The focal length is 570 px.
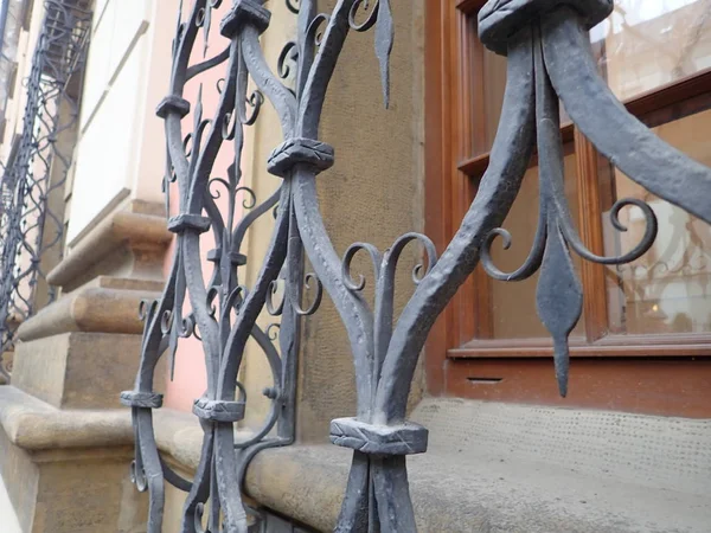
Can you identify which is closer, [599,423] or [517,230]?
[599,423]

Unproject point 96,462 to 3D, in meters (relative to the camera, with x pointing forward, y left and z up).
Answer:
(1.65, 0.75, -0.57)

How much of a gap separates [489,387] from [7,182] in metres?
6.12

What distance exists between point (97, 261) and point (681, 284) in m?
2.15

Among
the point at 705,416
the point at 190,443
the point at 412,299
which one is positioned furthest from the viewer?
the point at 190,443

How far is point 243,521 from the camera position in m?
0.74

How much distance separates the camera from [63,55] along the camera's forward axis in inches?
171

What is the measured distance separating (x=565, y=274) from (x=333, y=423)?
262 millimetres

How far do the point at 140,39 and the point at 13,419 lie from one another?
1551 mm

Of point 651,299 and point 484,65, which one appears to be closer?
point 651,299

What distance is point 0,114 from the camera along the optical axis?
30.5ft

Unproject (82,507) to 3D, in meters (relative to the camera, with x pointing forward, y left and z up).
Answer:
(1.60, 0.77, -0.68)

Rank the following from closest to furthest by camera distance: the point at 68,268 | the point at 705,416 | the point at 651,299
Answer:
the point at 705,416 < the point at 651,299 < the point at 68,268

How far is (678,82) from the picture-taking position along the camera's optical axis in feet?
2.98

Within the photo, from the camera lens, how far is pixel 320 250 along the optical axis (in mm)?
616

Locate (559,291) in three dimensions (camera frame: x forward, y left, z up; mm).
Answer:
(385, -138, -17)

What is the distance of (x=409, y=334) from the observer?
472 mm

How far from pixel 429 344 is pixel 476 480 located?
46 cm

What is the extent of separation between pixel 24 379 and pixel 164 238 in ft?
3.27

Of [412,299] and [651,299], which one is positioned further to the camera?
[651,299]

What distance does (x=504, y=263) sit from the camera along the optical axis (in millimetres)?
1186

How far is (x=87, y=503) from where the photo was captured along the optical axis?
5.29ft

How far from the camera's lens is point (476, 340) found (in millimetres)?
1168
